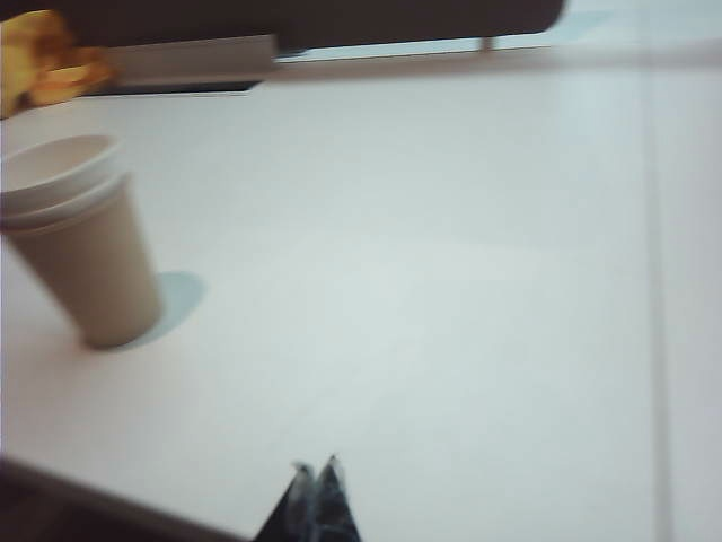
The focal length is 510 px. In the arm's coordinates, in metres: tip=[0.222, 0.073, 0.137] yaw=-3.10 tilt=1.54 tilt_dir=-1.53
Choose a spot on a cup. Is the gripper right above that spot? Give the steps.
Cup: at (69, 220)
Spot straight below the gripper: below the image
Gap right in the image ~ -0.157 m
Gap up in the image ~ 0.179 m
Image right, in the arm's axes = (cos(yaw), sin(yaw)) = (cos(-3.10), sin(-3.10)) = (-0.999, -0.042)
Image up, in the arm's axes = (-sin(yaw), cos(yaw)) = (0.042, -0.999)
Move = gap right * image right + gap up * image up = -0.157 * (-0.999, -0.042) + 0.179 * (0.042, -0.999) = (0.164, -0.172) m
New position = tip + move = (0.222, 0.073) + (0.164, -0.172) = (0.386, -0.099) m
Length of the move = sqrt(0.164**2 + (-0.172)**2) = 0.238 m
Lined up (within 0.02 m)? 0.238 >= 0.02, so no
